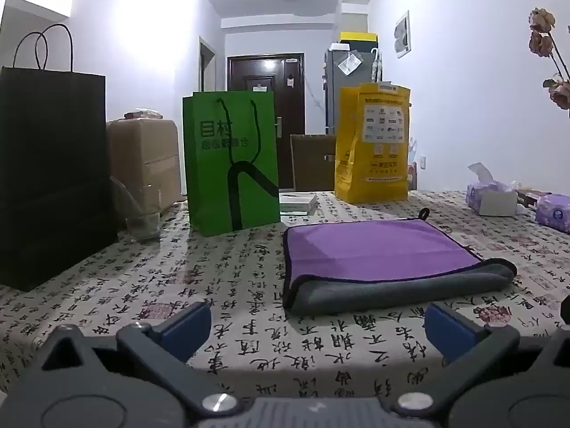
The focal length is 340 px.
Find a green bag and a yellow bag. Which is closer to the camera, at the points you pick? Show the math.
Green bag: pixel (229, 129), depth ~ 58.0 cm
Yellow bag: pixel (371, 133), depth ~ 78.6 cm
Depths: 58.0 < 78.6
Closer to the camera: green bag
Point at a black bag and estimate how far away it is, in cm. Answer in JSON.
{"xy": [42, 171], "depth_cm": 36.6}
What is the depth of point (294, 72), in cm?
460.6
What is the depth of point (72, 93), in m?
0.406
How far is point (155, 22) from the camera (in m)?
2.461
